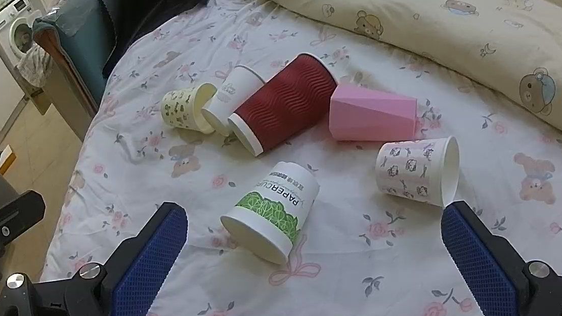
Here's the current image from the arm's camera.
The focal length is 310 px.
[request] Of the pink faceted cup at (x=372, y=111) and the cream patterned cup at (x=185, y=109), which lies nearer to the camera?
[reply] the pink faceted cup
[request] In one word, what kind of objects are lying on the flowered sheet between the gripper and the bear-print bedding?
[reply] Cups
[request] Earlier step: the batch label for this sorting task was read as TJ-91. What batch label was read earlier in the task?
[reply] TJ-91
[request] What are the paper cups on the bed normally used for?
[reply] They are used for holding drinks.
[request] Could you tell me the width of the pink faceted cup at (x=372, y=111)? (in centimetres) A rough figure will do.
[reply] 6 cm
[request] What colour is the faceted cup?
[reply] Pink
